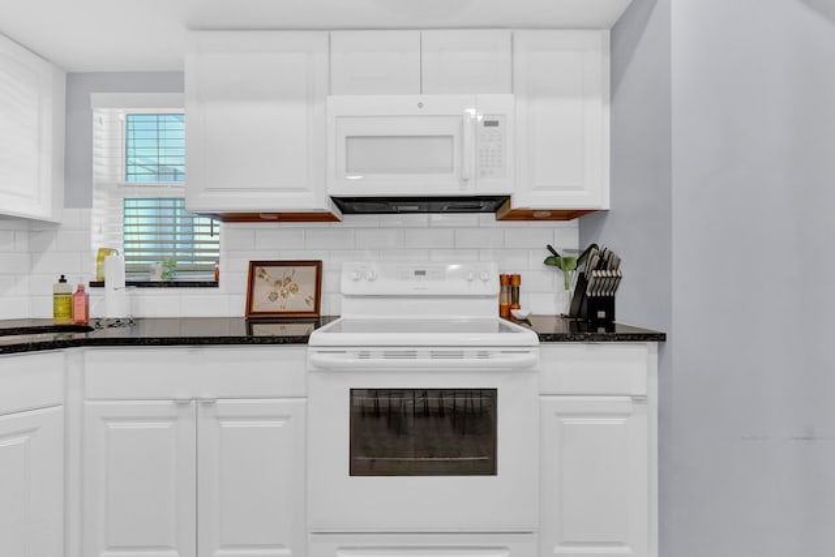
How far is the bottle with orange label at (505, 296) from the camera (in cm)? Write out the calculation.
Edges: (504, 273), (504, 318)
True span ≈ 21.4 cm
Span in pixels = 318 − 273 = 45 px
Focal length ≈ 480 px
Depth = focal length × true span ÷ span in pixels = 480 × 21.4 ÷ 45 = 228.3 cm
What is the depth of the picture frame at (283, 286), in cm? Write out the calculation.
Edges: (246, 290), (322, 290)
True span ≈ 36.4 cm
Span in pixels = 322 − 246 = 76 px
Depth = focal length × true span ÷ span in pixels = 480 × 36.4 ÷ 76 = 229.9 cm
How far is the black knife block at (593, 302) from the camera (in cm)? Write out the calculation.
Edges: (601, 270), (594, 328)
True span ≈ 24.5 cm
Span in pixels = √((601 − 594)² + (328 − 270)²) = 58 px
Depth = focal length × true span ÷ span in pixels = 480 × 24.5 ÷ 58 = 202.8 cm
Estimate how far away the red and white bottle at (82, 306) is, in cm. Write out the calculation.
Edges: (81, 283), (81, 324)
True span ≈ 17.9 cm
Span in pixels = 324 − 283 = 41 px
Depth = focal length × true span ÷ span in pixels = 480 × 17.9 ÷ 41 = 209.6 cm
